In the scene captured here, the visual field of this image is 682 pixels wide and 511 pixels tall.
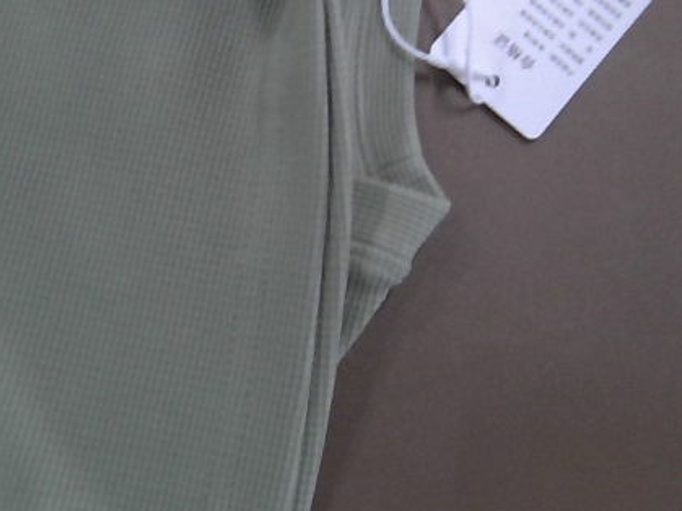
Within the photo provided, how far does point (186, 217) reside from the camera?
198 millimetres

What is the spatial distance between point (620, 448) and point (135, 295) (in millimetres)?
137

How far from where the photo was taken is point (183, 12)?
0.201 meters

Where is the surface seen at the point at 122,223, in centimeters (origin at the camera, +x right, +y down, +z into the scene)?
(-5.8, -0.8, 19.5)

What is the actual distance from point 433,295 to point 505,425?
0.040 metres

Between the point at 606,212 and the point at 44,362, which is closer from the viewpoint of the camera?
the point at 44,362

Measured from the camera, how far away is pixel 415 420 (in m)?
0.207

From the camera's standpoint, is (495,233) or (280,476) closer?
(280,476)

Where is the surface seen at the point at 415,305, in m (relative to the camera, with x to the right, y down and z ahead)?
(0.020, 0.014, 0.210)

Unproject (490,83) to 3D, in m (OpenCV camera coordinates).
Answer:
(0.043, -0.049, 0.218)

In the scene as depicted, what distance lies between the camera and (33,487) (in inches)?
7.32

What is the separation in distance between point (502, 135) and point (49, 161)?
0.126 meters

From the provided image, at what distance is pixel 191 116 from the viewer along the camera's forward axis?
19.9cm

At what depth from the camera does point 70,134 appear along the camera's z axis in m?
0.197

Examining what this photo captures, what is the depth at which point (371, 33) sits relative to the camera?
0.214 metres

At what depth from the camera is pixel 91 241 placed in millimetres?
194

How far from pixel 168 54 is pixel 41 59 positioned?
0.116 feet

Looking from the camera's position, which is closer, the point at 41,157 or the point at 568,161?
the point at 41,157

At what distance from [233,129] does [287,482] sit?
93 mm

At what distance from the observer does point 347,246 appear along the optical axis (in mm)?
199

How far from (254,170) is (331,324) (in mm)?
46
